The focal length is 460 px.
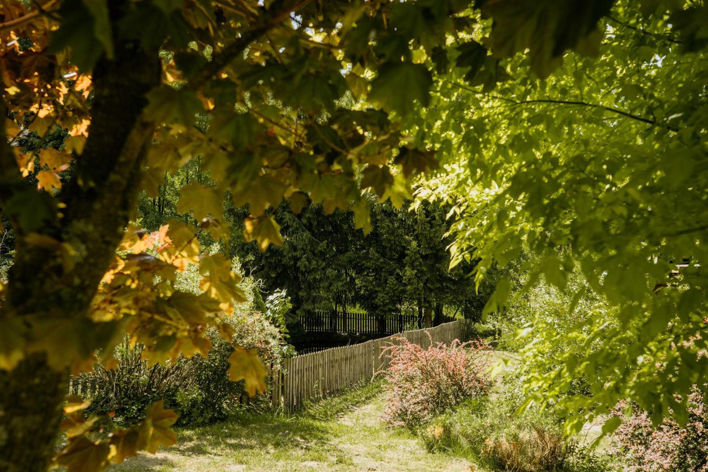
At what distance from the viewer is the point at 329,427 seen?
8938mm

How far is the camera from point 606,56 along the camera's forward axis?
3309 mm

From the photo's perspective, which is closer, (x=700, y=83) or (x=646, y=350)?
(x=700, y=83)

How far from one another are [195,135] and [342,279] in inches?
807

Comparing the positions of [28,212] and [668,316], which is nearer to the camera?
[28,212]

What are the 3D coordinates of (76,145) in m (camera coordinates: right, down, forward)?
(-1.30, -0.42, 2.15)

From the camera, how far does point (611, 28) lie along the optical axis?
3428 millimetres

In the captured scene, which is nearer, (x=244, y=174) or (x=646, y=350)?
(x=244, y=174)

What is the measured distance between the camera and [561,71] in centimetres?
280

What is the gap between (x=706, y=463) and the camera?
5.31 meters

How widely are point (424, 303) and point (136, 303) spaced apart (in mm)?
21750

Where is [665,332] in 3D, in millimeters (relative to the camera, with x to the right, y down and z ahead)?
(2024, 625, 2988)

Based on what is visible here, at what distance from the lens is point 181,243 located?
1.84 m

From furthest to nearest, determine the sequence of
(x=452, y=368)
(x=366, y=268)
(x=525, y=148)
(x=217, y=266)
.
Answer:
(x=366, y=268)
(x=452, y=368)
(x=525, y=148)
(x=217, y=266)

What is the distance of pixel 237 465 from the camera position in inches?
261

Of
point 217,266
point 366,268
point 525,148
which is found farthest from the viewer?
point 366,268

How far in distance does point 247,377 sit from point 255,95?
3.33 feet

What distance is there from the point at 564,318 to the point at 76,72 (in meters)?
7.49

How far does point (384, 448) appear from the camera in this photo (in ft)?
25.5

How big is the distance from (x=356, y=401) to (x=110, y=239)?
10.7m

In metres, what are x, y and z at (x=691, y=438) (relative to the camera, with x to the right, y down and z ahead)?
(4.02, 2.42, 5.48)

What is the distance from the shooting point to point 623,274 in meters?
1.76

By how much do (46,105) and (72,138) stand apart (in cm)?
23
